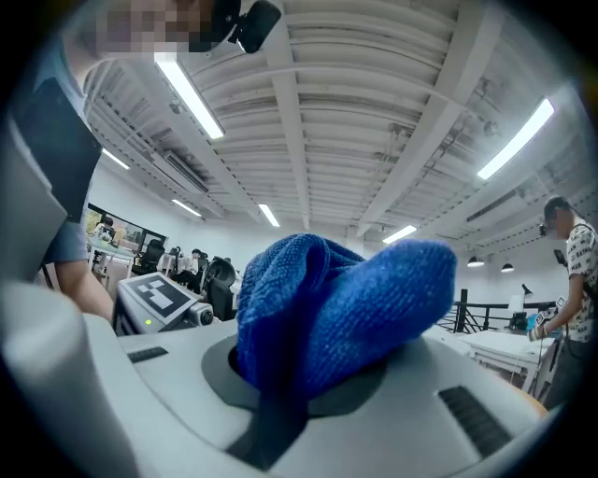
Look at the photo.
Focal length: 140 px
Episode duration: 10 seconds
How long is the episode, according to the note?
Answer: 10 seconds
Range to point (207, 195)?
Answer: 3.67 m
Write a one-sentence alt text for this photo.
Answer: A fisheye view from a gripper shows a bunched-up blue cloth in a bright white room with people in the background.
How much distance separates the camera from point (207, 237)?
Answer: 4.00 m
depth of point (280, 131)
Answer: 1.65 m
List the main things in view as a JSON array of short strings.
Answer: ["blue cloth", "grey and white gripper", "device with a black and white marker", "person at left", "person in a patterned shirt", "white table", "black railing", "ceiling lights", "chairs"]
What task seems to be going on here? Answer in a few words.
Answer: Handling a cloth with a gripper
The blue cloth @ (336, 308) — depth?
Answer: 0.08 m
